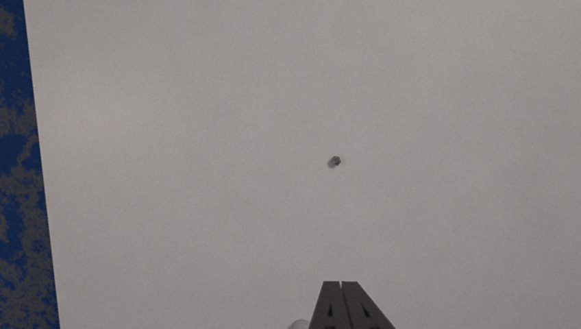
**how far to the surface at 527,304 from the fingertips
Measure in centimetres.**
about 41.9 centimeters

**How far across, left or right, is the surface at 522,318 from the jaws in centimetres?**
right by 24.6 centimeters

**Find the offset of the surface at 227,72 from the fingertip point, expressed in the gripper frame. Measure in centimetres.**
left by 8.5 centimeters; up by 7.3 centimeters; forward by 29.0 centimeters

